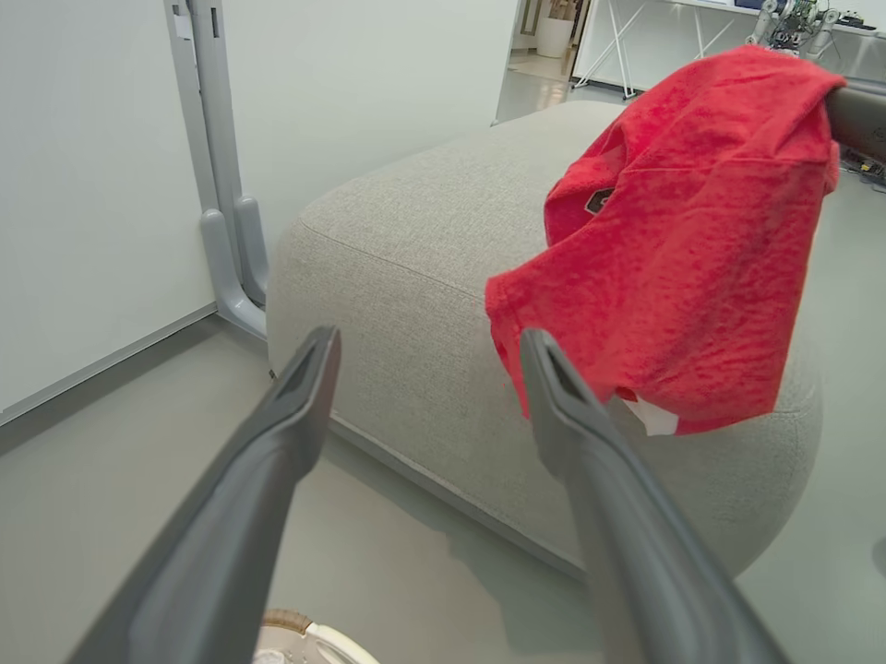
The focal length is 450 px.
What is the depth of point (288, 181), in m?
0.802
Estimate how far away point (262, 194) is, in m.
0.768
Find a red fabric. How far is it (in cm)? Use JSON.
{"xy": [660, 289], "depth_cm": 20.6}
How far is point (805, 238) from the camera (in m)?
0.191
